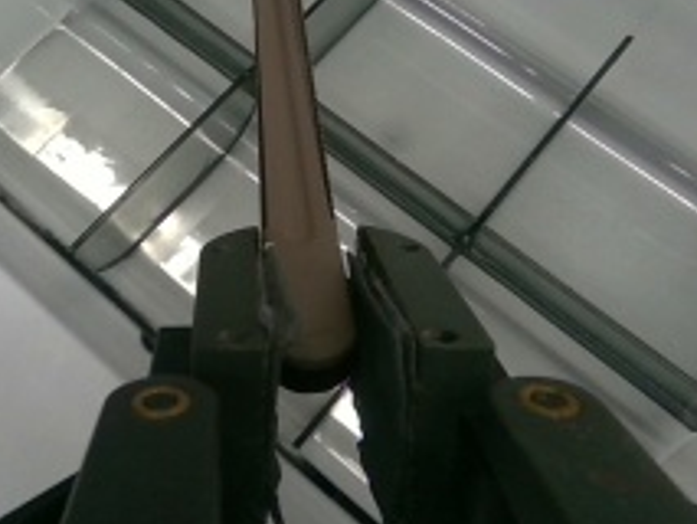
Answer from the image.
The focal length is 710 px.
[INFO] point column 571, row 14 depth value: 198 mm
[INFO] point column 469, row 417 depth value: 77 mm
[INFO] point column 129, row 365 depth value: 157 mm
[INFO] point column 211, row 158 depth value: 169 mm
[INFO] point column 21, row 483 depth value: 147 mm
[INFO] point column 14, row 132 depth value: 168 mm
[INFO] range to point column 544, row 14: 197 mm
